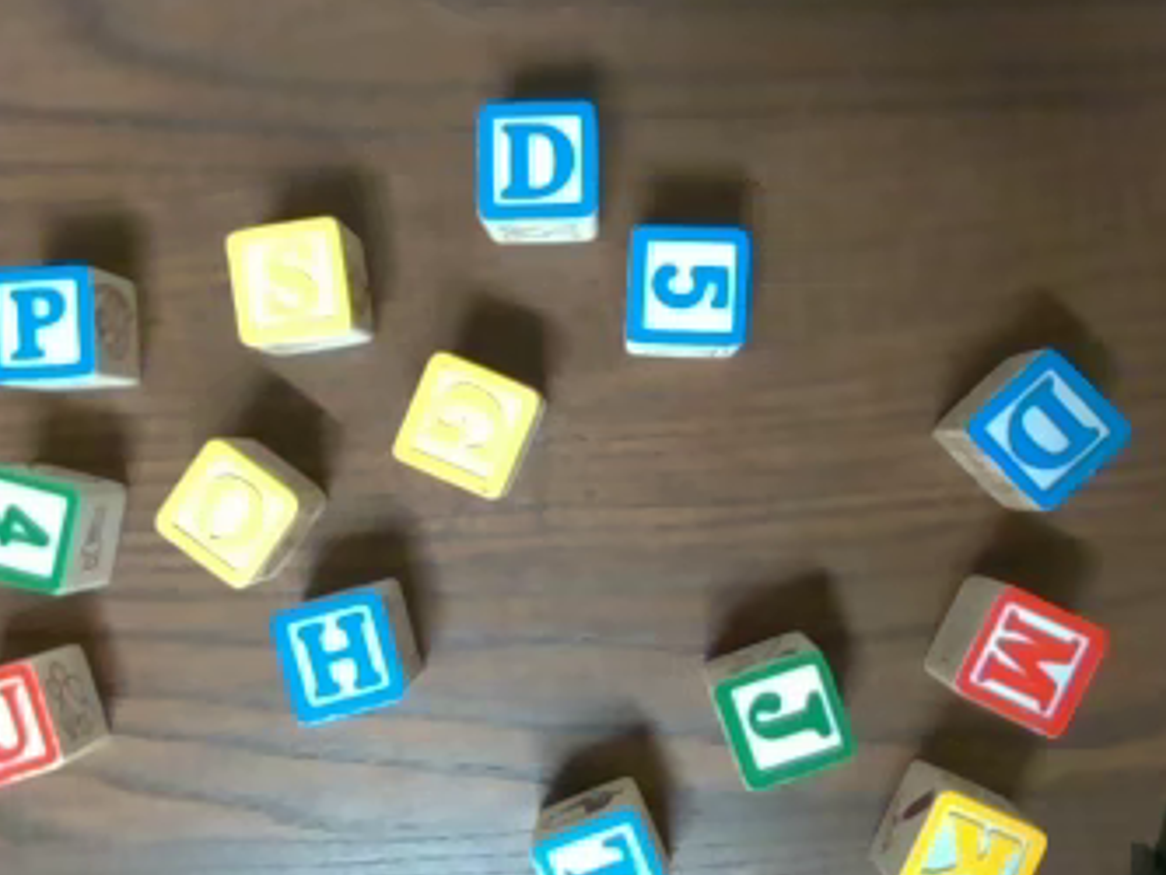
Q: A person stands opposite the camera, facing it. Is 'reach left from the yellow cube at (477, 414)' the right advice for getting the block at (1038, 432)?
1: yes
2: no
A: 1
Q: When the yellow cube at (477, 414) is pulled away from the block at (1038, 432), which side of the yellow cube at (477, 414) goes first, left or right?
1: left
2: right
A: 1
